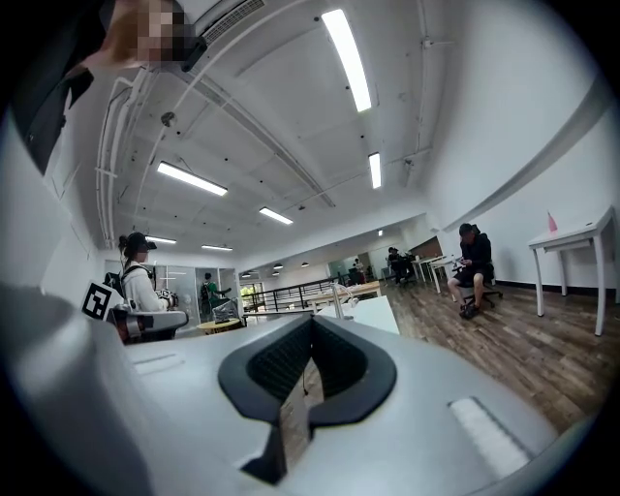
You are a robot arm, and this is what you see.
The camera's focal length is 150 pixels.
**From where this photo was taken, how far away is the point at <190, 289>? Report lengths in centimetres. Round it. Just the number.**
444

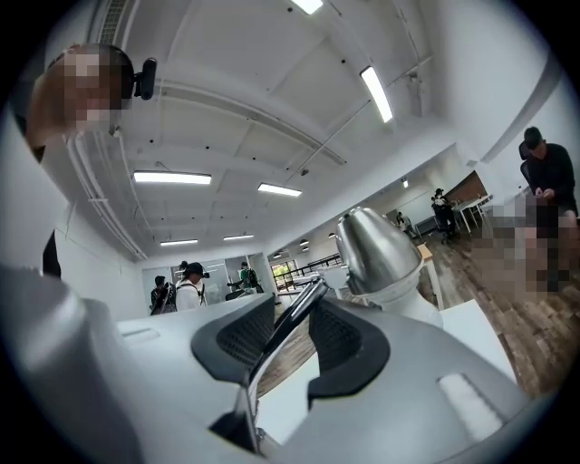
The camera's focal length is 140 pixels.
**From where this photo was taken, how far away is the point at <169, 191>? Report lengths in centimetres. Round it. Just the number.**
268

